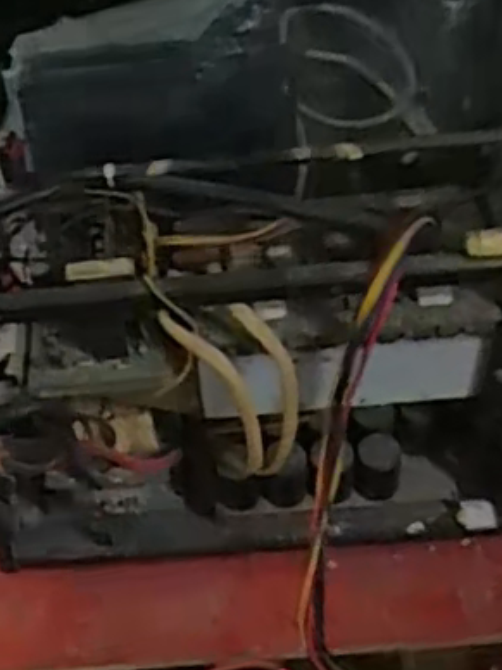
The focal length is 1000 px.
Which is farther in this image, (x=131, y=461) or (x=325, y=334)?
(x=131, y=461)

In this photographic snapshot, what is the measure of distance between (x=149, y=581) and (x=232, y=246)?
321mm

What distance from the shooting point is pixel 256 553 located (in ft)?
2.767

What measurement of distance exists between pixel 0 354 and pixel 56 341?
0.039 meters

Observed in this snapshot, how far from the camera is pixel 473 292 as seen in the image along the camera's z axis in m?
0.677

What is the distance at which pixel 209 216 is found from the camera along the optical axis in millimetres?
734

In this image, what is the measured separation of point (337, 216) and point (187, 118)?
0.149 m

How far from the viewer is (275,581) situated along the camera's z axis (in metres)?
0.846

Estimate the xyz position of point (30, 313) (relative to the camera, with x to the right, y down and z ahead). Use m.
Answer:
(-0.144, -0.014, 0.645)

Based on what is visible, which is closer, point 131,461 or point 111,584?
point 131,461

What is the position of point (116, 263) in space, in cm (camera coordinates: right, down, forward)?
(-8.9, -4.7, 65.9)

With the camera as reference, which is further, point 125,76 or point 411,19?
point 411,19

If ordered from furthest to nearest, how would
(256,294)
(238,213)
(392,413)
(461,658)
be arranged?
(461,658), (392,413), (238,213), (256,294)

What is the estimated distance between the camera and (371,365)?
28.57 inches

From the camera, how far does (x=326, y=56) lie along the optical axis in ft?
2.951

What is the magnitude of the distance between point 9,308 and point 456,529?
42.8 cm

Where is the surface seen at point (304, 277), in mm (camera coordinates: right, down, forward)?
(34, -37, 641)

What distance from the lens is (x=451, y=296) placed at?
2.231 feet

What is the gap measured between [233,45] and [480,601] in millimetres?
487

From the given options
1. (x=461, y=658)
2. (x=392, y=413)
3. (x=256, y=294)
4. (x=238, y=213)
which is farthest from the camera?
(x=461, y=658)

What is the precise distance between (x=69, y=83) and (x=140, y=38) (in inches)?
2.67

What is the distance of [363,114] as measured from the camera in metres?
0.915

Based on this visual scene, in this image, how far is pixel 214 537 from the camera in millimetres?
838
